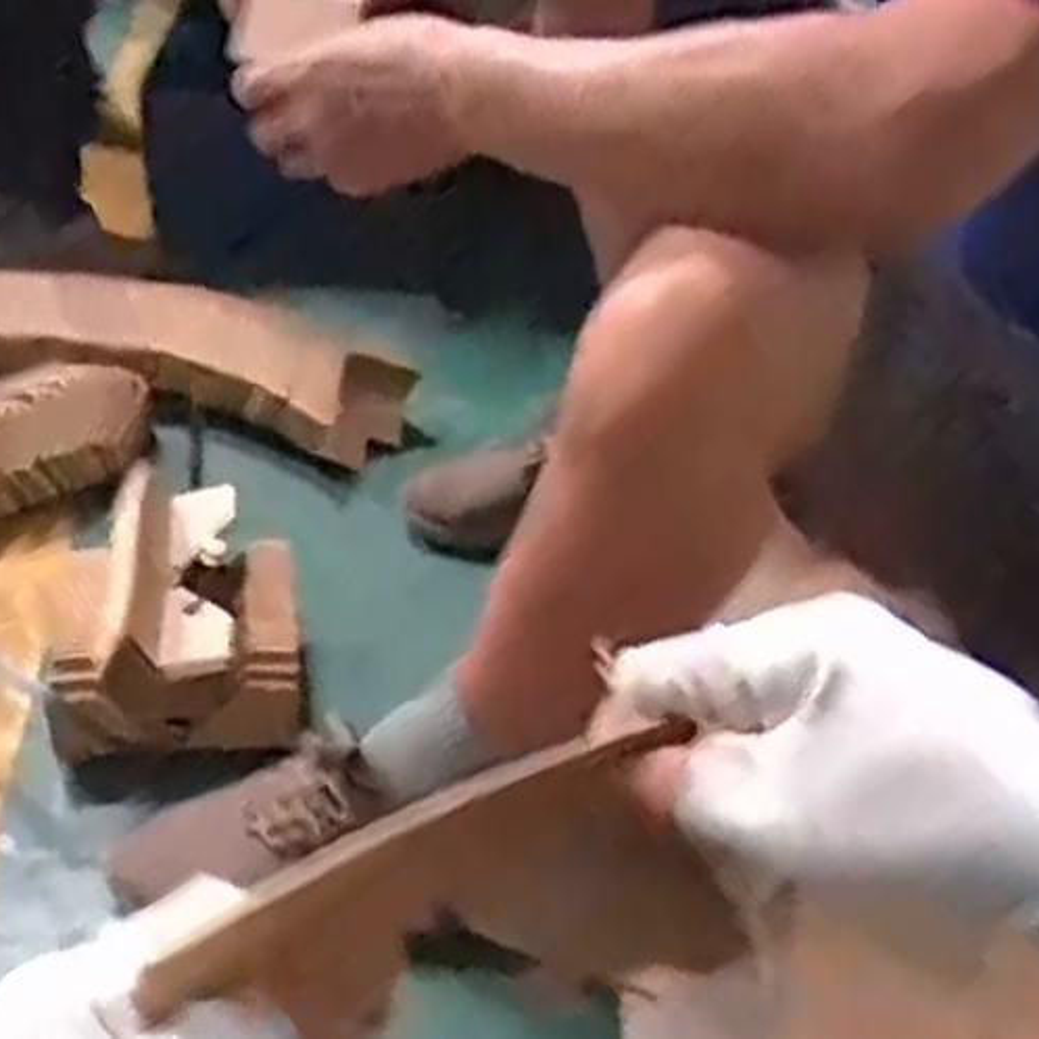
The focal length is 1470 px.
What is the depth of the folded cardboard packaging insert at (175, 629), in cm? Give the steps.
Edges: (146, 458), (146, 752)
Actual size ~ 20.2 cm
Size in the image = 752 - 458 = 294 px
Depth = focal length * actual size / size in the image = 1470 * 20.2 / 294 = 101.0 cm
